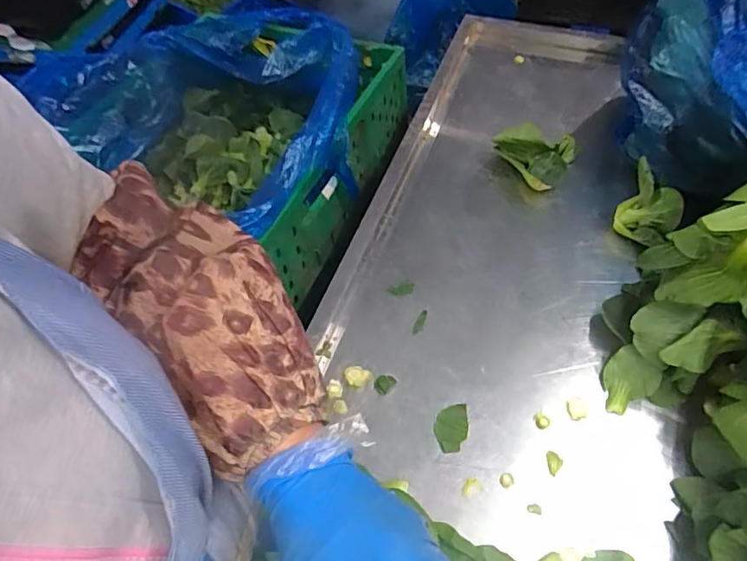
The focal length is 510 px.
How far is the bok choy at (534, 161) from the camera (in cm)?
63.1
